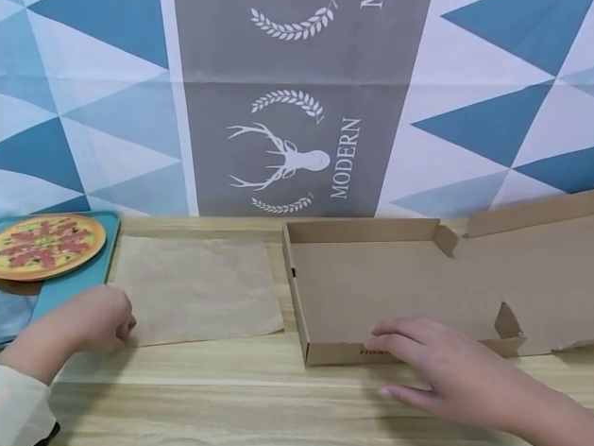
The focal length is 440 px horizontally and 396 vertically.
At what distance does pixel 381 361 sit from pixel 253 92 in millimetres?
415

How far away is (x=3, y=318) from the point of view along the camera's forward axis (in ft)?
2.466

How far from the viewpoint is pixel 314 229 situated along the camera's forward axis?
0.654 metres

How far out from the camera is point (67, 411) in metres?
0.421

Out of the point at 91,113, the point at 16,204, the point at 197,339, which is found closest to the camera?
the point at 197,339

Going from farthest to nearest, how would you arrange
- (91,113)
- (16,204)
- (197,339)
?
(16,204), (91,113), (197,339)

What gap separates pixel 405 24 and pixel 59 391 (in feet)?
2.001

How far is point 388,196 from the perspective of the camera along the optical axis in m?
0.729

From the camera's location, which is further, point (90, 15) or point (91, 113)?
point (91, 113)

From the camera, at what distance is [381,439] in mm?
428

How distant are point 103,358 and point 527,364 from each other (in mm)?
487

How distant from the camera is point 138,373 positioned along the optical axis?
468 mm

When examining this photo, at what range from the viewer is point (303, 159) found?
0.674 metres

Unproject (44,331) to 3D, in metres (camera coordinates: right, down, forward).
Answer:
(-0.225, 0.107, 0.368)

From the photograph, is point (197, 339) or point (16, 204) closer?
point (197, 339)

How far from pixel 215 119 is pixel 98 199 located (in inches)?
10.17

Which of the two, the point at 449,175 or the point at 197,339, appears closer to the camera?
the point at 197,339

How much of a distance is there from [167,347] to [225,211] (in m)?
0.306

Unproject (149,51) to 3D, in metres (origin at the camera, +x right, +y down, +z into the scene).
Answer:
(-0.188, -0.243, 0.557)

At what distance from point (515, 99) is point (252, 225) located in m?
0.421

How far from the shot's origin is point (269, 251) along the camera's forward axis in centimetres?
65.9

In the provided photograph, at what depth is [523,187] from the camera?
72.6cm

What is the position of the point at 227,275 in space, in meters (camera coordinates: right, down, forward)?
(-0.098, 0.082, 0.609)
